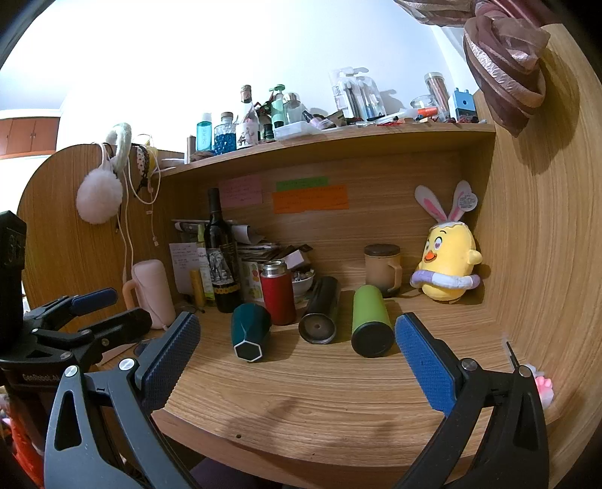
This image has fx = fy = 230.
* **the surface at (265, 125) / the surface at (298, 280) distance:** 38.3 centimetres
* **estimated 3D distance, the surface at (484, 276) to the surface at (174, 353):** 55.0 centimetres
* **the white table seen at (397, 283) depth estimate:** White table not visible
* **table position in the image:** (339, 391)
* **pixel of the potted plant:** Potted plant not found
